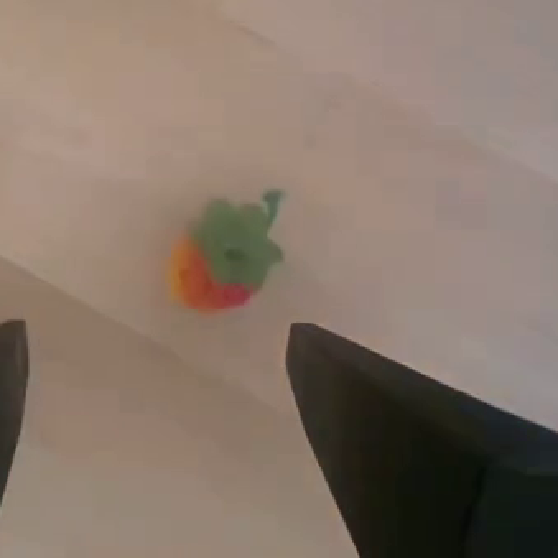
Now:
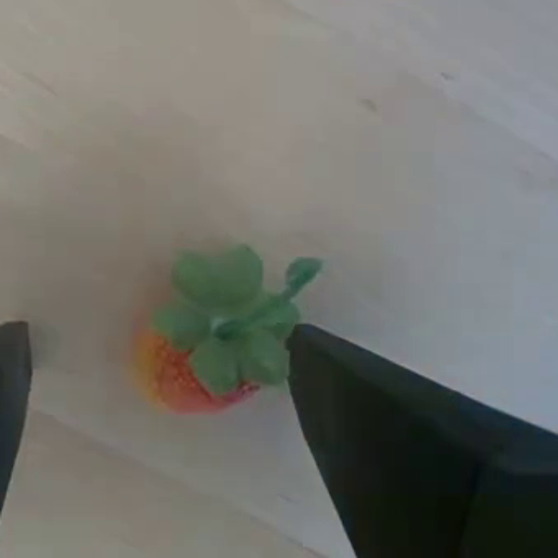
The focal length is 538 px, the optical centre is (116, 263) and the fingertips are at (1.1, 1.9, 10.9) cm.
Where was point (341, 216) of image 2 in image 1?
[303, 168]
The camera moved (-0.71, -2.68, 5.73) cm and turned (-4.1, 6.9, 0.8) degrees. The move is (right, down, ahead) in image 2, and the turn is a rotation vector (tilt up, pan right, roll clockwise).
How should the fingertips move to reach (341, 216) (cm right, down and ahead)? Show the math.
Same point in image 1: (303, 168)
Lens distortion: small
With the camera's turn undone = (303, 168) rotated by (4.1, -6.9, -0.8) degrees = (234, 129)
Shift in x = 234 - 341 = -107 px
Pixels from centre = 234 - 116 = 118 px
Depth = (focal length * move right - pixels from centre * move ahead) / shift = (538 * (-0.71) - 118 * 5.73) / (-107) = (-381.98 - 676.14) / (-107) = -1058.12 / (-107) = 9.9 cm
Right of the camera = (x - centre x) * depth / focal length = (341 - 116) * 9.9 / 538 = 4.1 cm
Down from the camera = (y - centre y) * depth / focal length = (216 - 263) * 9.9 / 538 = -0.9 cm
Offset = (right, down, depth) - fingertips = (4.1, -0.9, 9.9) - (1.1, 1.9, 10.9) = (3.0, -2.8, -1.0) cm
If I closed now, would that point be between the fingertips? no
